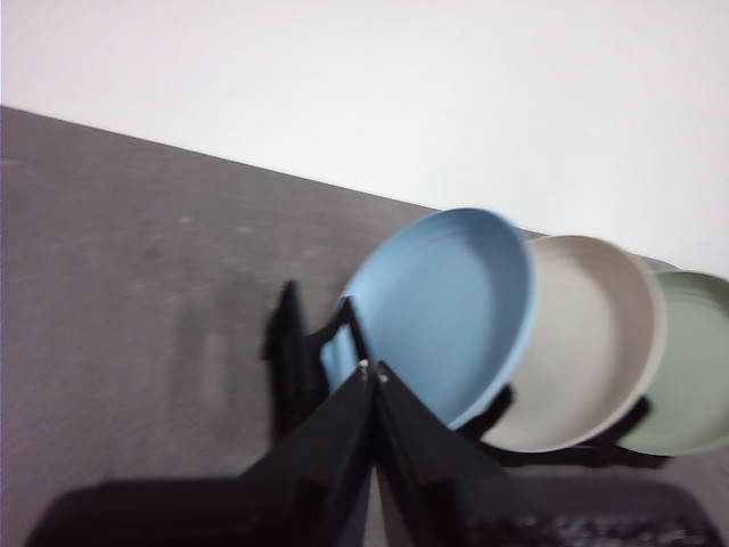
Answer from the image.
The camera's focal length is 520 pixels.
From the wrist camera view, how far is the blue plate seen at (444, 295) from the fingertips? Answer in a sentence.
The blue plate seen at (444, 295) is located 303 mm from the end effector's fingertips.
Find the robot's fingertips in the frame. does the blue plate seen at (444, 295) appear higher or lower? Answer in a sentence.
In the frame, the blue plate seen at (444, 295) appears higher than the robot's fingertips.
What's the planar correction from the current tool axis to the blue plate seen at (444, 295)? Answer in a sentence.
In the gripper frame, pointing the fingers straight at the blue plate seen at (444, 295) calls for a shift of 60 mm right and 96 mm down.
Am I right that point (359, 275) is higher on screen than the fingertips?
Yes.
